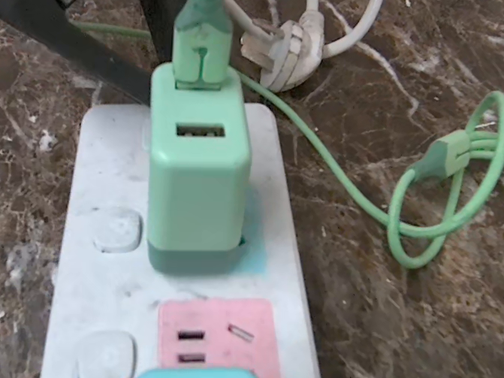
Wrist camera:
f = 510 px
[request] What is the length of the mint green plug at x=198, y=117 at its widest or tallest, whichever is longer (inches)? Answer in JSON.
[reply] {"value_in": 2.0}
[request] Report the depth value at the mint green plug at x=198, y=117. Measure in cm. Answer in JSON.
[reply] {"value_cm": 13.1}
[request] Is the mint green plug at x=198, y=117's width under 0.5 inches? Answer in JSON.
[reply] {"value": false}
